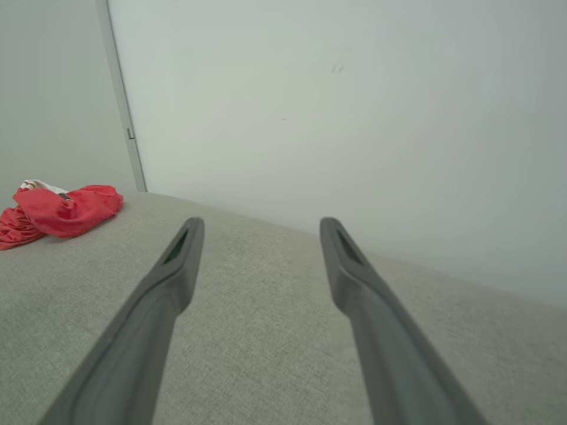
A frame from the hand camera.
(1) Find the distance between the point at (248, 38) and the camera. Measure in cm.
Solution: about 58.0 cm
(2) Find the garment and give the pixel.
Solution: (59, 214)
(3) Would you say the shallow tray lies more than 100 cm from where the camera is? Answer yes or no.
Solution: not in view
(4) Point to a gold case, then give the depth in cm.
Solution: no gold case in this image
